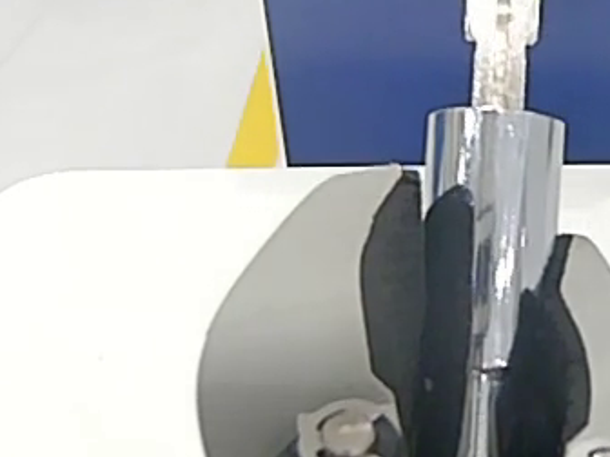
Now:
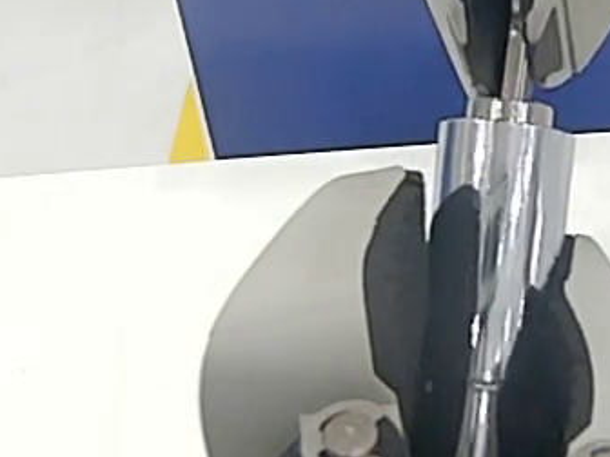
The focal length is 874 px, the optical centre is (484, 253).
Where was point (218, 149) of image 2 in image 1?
[290, 157]
